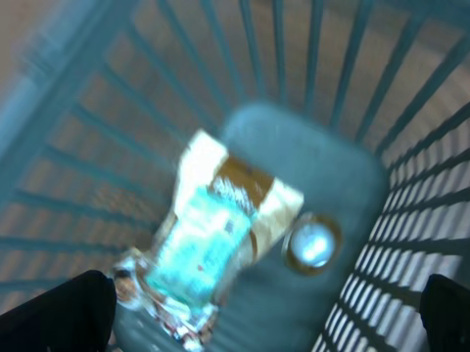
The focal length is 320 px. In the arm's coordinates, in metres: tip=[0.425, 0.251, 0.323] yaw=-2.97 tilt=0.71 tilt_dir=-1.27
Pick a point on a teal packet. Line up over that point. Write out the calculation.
Teal packet: at (211, 229)
Where the gripper would land: (287, 264)
Error right in the image ≈ -0.082 m
Error up in the image ≈ 0.040 m
Image right, in the arm's axes = (cos(yaw), sin(yaw)) = (cos(-2.97), sin(-2.97)) = (-0.985, -0.171)
Image up, in the arm's axes = (-sin(yaw), cos(yaw)) = (0.171, -0.985)
Move = error right × image right + error up × image up = -0.082 × (-0.985, -0.171) + 0.040 × (0.171, -0.985) = (0.088, -0.025) m
New position = tip + move = (0.425, 0.251) + (0.088, -0.025) = (0.513, 0.226) m
Distance to move = √(0.088² + (-0.025)²) = 0.091 m
Lined up to begin with (within 0.02 m)? 0.091 ≥ 0.02, so no
